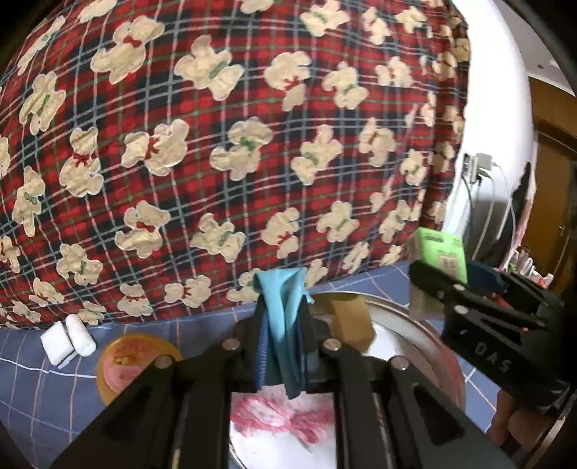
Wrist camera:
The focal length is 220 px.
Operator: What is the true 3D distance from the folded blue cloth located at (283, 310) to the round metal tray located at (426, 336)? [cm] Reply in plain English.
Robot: The direct distance between the folded blue cloth located at (283, 310) and the round metal tray located at (426, 336) works out to 25.0 cm.
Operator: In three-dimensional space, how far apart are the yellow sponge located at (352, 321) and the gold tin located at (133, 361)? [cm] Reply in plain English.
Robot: A straight line from the yellow sponge located at (352, 321) to the gold tin located at (133, 361) would be 26.1 cm long.
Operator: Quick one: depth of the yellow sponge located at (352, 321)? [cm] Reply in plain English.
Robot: From where the picture was taken, the yellow sponge located at (352, 321) is about 24.9 cm away.
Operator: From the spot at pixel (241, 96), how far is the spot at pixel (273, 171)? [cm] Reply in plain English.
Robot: distance from the spot at pixel (241, 96) to the spot at pixel (273, 171) is roughly 10.3 cm
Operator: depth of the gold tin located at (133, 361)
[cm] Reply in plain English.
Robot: Relative to the camera, the gold tin located at (133, 361) sits at a depth of 17.8 cm.
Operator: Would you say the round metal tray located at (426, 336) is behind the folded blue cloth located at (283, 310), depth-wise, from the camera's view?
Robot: Yes
